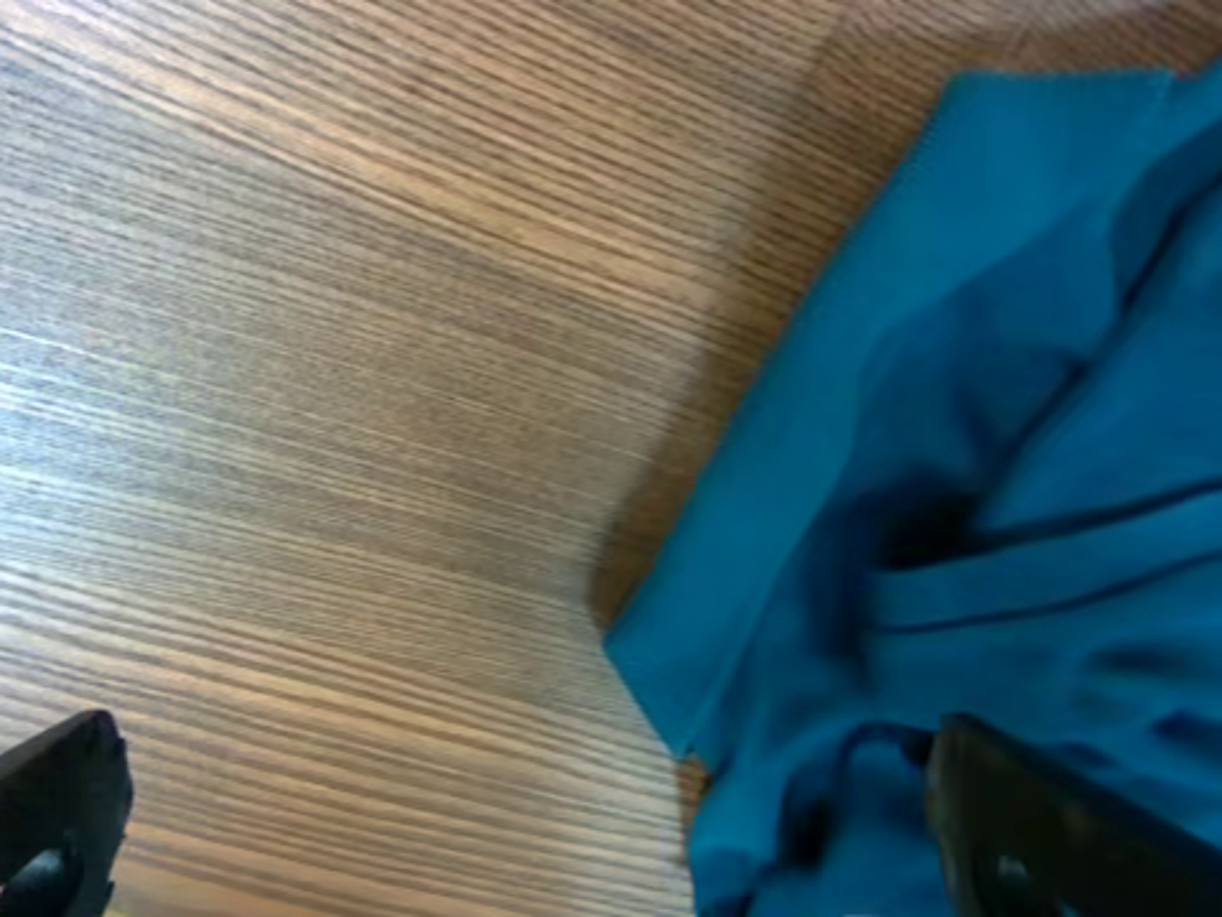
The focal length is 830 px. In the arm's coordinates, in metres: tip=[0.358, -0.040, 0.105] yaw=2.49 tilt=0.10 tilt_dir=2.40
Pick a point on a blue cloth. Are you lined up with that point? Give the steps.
Blue cloth: at (1009, 533)
Going straight down, the gripper lands at: (484, 382)
Offset right in the picture ≈ 0.133 m
Offset up in the picture ≈ -0.037 m
Picture right, in the arm's axes = (cos(yaw), sin(yaw)) = (cos(2.49), sin(2.49)) = (-0.795, 0.606)
Picture up, in the arm's axes = (-sin(yaw), cos(yaw)) = (-0.606, -0.795)
Move = offset right × picture right + offset up × picture up = 0.133 × (-0.795, 0.606) + (-0.037) × (-0.606, -0.795) = (-0.083, 0.110) m
Target = tip + move = (0.358, -0.040) + (-0.083, 0.110) = (0.275, 0.070) m
Distance to move = √((-0.083)² + 0.110²) = 0.138 m
Lined up (within 0.02 m)? 0.138 ≥ 0.02, so no
